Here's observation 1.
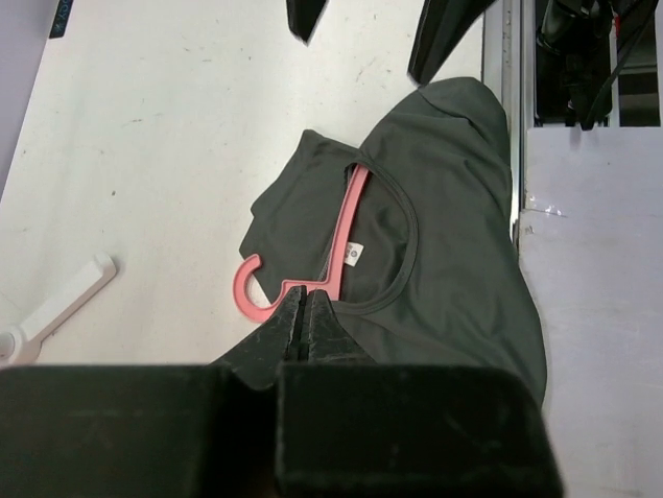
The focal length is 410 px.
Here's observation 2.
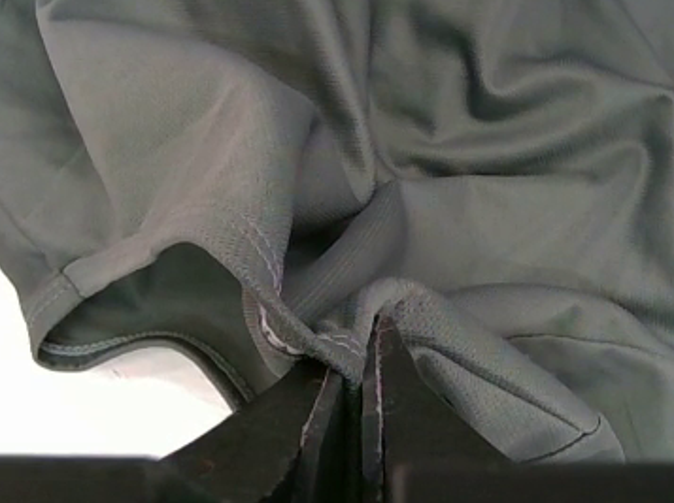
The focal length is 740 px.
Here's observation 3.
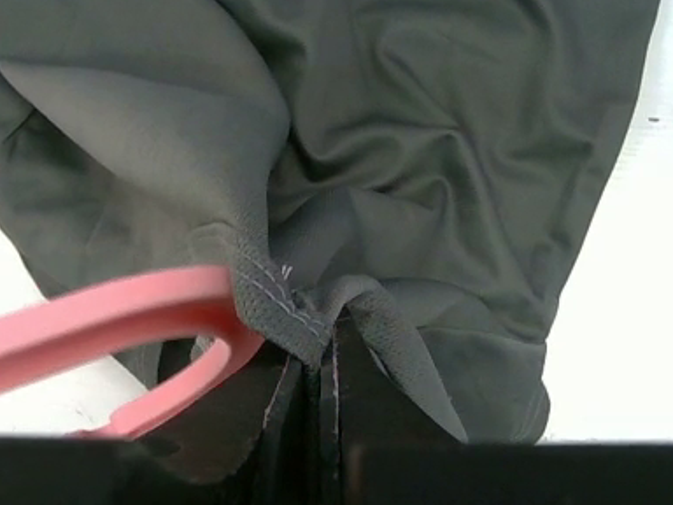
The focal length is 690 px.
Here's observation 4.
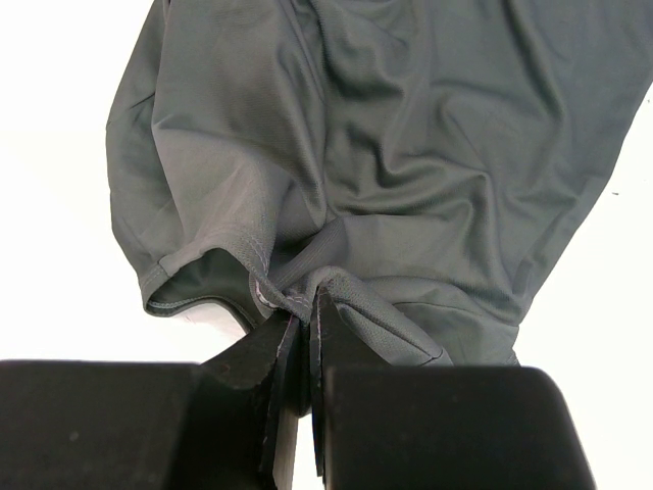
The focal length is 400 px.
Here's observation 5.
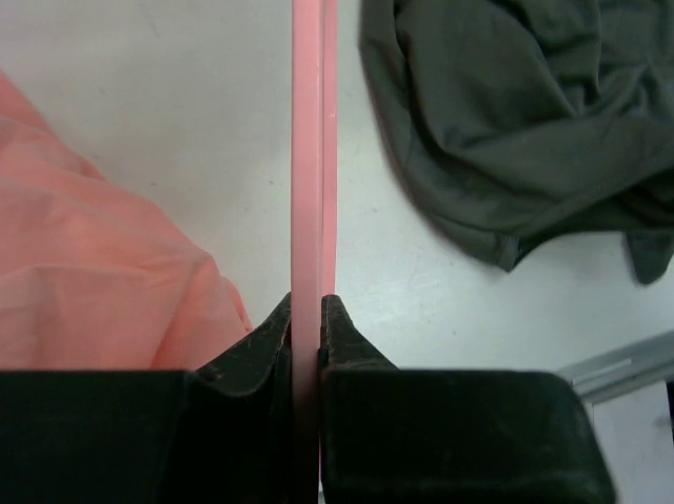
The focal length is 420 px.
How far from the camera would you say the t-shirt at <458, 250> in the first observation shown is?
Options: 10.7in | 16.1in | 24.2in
16.1in
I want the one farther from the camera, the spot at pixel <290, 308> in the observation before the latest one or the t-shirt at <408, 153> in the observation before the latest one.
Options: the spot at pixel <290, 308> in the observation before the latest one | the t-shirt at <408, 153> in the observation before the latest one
the t-shirt at <408, 153> in the observation before the latest one
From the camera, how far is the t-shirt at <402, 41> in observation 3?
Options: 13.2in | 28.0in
13.2in
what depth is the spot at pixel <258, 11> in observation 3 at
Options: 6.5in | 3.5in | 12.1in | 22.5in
12.1in
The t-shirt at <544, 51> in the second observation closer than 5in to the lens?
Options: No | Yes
No
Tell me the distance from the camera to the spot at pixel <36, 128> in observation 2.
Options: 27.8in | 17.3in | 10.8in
10.8in
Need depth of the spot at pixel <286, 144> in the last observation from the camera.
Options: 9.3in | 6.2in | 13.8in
13.8in
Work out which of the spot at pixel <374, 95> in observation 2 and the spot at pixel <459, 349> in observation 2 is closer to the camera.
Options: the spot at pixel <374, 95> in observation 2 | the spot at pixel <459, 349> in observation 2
the spot at pixel <459, 349> in observation 2
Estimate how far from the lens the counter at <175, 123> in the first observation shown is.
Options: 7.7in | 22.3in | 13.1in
22.3in
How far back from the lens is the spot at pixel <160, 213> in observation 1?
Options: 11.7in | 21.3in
21.3in
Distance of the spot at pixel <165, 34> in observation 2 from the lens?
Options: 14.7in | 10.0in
10.0in
